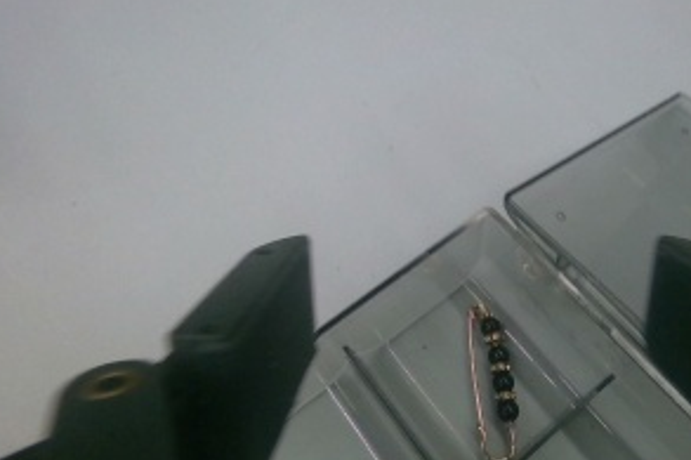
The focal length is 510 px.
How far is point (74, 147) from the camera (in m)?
0.24
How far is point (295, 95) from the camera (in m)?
0.25
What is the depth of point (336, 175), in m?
0.23
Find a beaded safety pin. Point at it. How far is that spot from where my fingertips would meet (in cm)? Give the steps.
Where the fingertips would meet: pixel (464, 265), depth ≈ 11.2 cm
Beaded safety pin: pixel (482, 322), depth ≈ 18.8 cm
Ahead = object depth - fingertip depth = 18.8 - 11.2 = 7.6 cm
Right of the fingertips ≈ 1.3 cm
Down from the fingertips ≈ 2.5 cm
Distance = sqrt(ahead^2 + right^2 + down^2) = sqrt(7.6^2 + 1.3^2 + 2.5^2) = 8.1 cm
